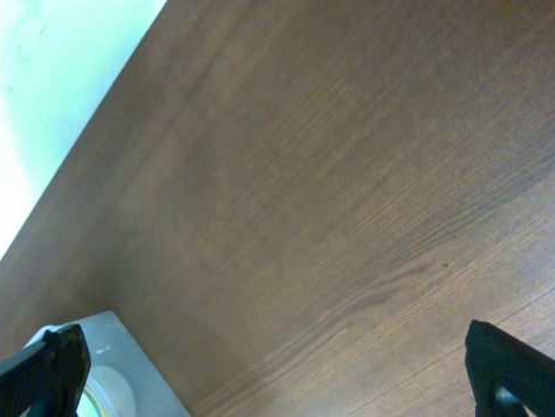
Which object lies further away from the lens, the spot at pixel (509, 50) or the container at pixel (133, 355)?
The container at pixel (133, 355)
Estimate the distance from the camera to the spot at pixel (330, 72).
37.8 cm
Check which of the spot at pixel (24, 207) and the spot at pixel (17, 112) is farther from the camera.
The spot at pixel (24, 207)
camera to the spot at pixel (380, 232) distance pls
37.1 cm
